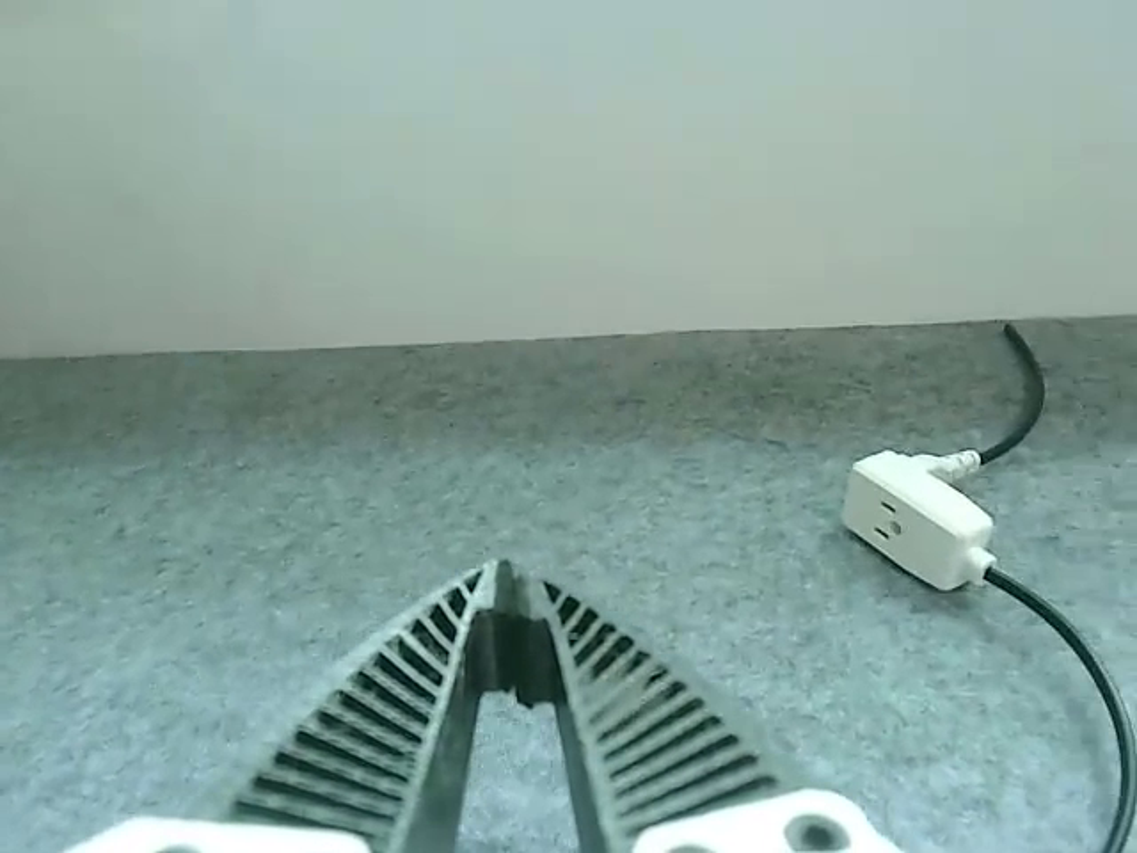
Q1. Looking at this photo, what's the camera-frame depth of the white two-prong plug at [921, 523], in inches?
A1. Roughly 13.2 inches.

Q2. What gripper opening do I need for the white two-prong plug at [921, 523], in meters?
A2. Roughly 0.039 meters.

